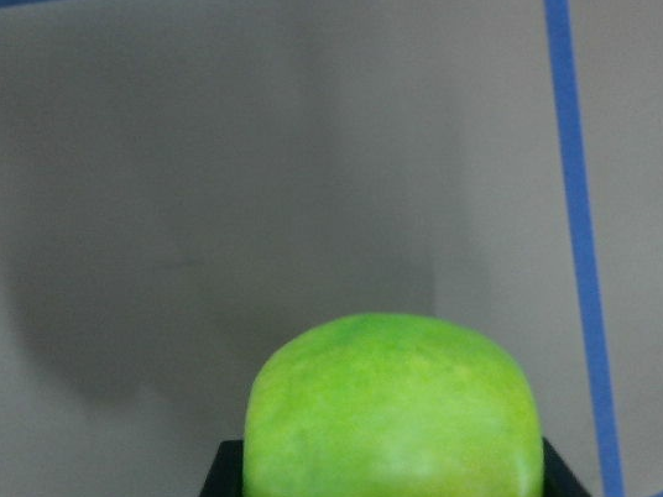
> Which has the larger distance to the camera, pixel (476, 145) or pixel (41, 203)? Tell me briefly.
For pixel (476, 145) versus pixel (41, 203), the deeper object is pixel (476, 145).
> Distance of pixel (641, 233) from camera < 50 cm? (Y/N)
Y
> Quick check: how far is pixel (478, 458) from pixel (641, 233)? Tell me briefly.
The estimated distance from pixel (641, 233) to pixel (478, 458) is 14.6 cm.
